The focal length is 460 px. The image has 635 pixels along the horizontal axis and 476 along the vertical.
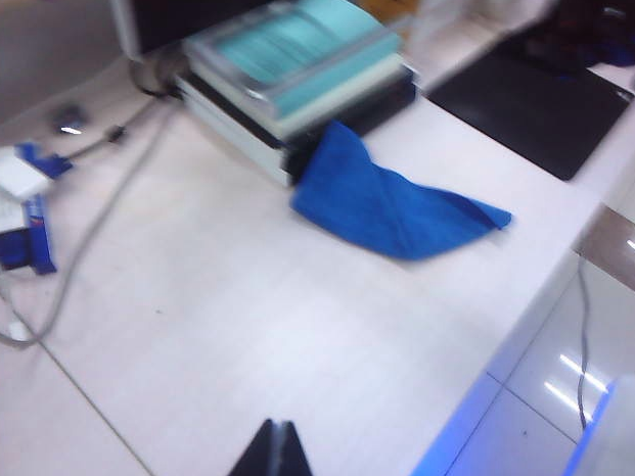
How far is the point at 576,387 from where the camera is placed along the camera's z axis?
1324 mm

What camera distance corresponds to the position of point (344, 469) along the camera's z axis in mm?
421

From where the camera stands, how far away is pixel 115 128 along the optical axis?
0.611 metres

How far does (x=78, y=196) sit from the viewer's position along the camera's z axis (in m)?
0.568

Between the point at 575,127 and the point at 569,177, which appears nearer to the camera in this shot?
the point at 569,177

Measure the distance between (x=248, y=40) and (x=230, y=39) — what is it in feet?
0.079

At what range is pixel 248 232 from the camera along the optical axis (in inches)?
22.23

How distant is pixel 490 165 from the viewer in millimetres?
685

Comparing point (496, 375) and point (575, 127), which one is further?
point (496, 375)

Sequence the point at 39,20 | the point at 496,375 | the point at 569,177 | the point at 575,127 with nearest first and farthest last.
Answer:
the point at 39,20, the point at 569,177, the point at 575,127, the point at 496,375

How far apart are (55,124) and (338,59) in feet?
1.241

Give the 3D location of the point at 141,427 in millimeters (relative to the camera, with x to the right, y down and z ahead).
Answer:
(-159, 172, 424)

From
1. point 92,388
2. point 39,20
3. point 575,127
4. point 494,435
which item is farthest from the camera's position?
point 494,435

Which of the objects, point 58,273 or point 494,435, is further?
point 494,435

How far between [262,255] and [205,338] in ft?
0.388

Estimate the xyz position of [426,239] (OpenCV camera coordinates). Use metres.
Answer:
(0.137, 0.002, 0.577)

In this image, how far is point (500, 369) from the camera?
1.331m

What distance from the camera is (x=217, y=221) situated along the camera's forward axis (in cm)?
57.0

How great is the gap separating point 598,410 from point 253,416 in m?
0.388

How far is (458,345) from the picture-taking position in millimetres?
507

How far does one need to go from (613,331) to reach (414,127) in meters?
1.164

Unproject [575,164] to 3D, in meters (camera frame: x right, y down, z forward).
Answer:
(0.388, -0.110, 0.698)

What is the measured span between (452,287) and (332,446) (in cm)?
23.3
